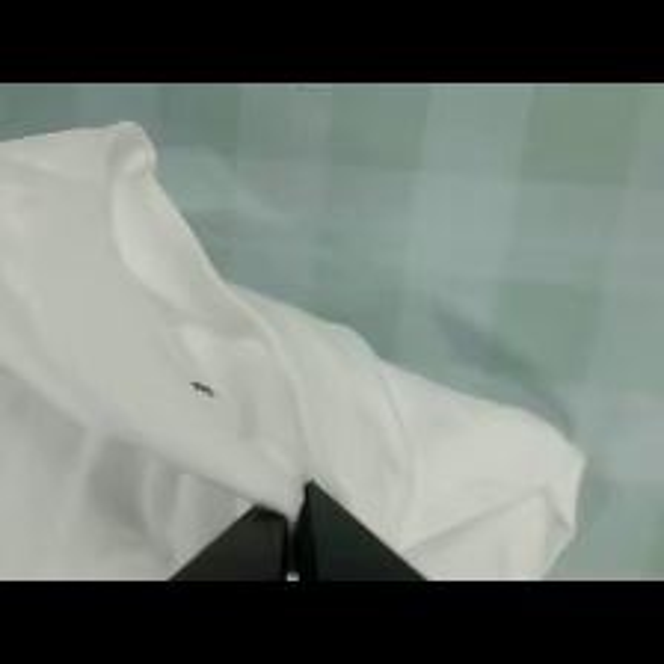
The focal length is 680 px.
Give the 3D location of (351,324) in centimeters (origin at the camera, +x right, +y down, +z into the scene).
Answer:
(2.9, -2.1, 31.4)

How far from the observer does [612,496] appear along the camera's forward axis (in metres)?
0.302

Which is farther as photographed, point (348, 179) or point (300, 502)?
point (348, 179)

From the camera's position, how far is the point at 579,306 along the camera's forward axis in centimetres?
28.8

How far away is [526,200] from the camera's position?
0.284 metres

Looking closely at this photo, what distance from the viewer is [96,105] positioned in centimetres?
31.7

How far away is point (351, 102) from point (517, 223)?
0.088m

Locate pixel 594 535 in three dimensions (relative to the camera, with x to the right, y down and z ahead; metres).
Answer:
(0.138, 0.075, 0.308)

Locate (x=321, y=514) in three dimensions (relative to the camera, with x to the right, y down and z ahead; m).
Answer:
(0.008, 0.036, 0.168)

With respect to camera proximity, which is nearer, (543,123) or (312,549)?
(312,549)

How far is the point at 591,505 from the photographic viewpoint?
0.305 meters

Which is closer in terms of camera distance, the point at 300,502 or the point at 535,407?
the point at 300,502

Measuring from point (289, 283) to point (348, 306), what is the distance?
0.030 metres

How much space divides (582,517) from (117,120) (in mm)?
280

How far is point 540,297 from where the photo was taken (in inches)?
11.46

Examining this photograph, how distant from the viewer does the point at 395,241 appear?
301 mm

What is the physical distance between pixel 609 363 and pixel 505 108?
115mm

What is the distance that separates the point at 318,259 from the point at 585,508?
0.165 metres

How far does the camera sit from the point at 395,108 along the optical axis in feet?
0.946

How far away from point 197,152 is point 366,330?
113mm

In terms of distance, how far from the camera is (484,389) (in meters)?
0.306
